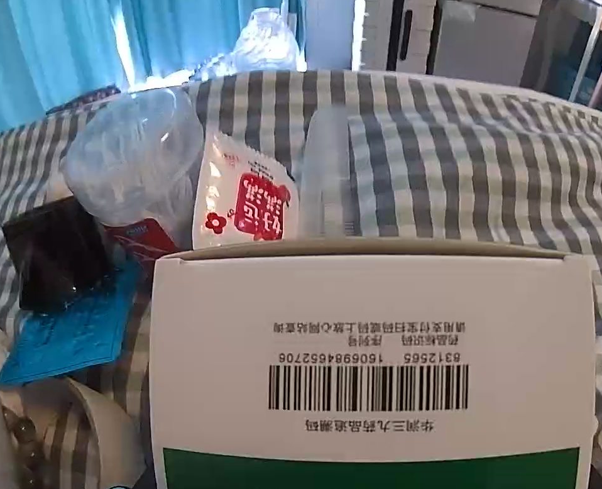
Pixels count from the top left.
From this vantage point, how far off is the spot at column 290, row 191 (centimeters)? About 18.1 centimeters.
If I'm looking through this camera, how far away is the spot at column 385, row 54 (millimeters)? About 1330 millimeters.
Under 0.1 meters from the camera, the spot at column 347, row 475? Yes.
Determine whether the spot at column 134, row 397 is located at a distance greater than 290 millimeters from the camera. No.
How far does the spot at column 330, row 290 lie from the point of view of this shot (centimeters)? About 7.1 centimeters.
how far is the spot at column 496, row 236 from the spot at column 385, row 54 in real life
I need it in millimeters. About 1374 millimeters.
